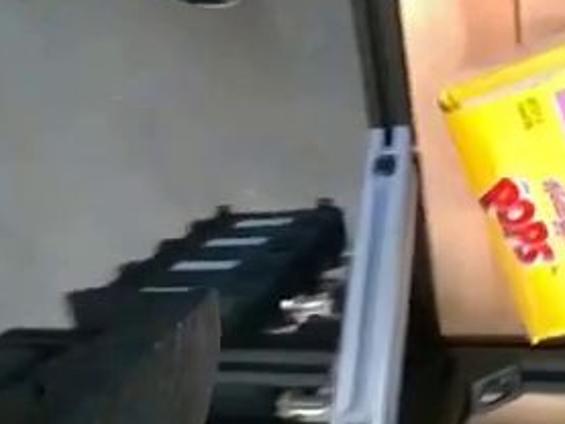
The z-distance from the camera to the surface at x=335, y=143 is 104 centimetres.
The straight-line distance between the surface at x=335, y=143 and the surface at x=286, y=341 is 72 centimetres.
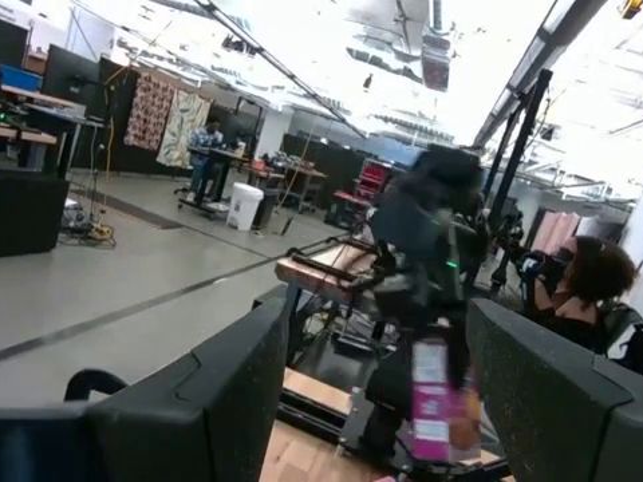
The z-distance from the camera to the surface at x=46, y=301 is 279 centimetres.
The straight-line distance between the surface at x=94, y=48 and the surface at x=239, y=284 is 334 centimetres.
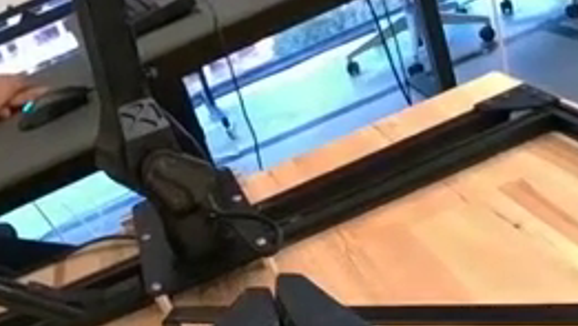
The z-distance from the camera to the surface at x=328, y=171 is 82 centimetres.
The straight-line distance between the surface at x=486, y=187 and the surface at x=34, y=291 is 44 centimetres.
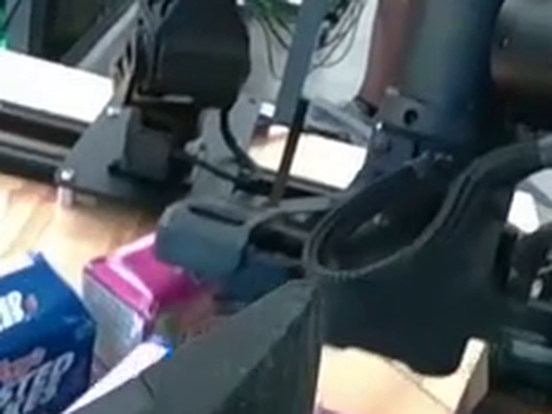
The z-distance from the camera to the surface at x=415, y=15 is 25 centimetres.
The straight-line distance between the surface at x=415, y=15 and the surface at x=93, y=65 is 207 centimetres.
